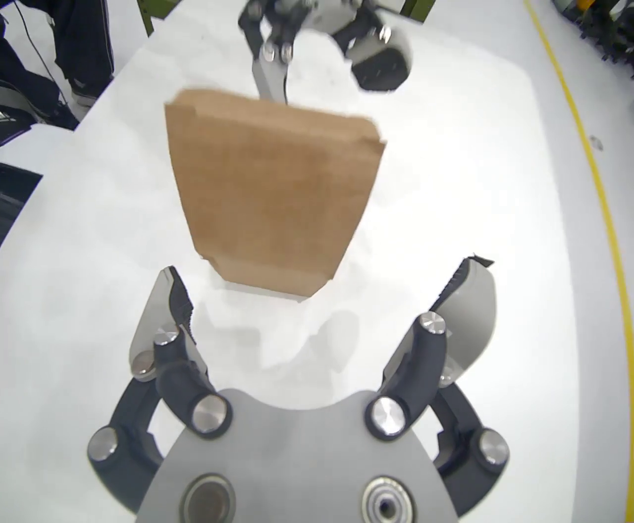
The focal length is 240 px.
**Question:** Compute the depth of the spot at pixel (432, 222) in camera coordinates.
**Answer:** 263 mm

**Question:** How far away does the spot at pixel (368, 360) sit from the point where this was shot?
**Answer:** 210 mm

**Question:** please estimate depth for the spot at pixel (115, 67)
**Answer:** 1008 mm

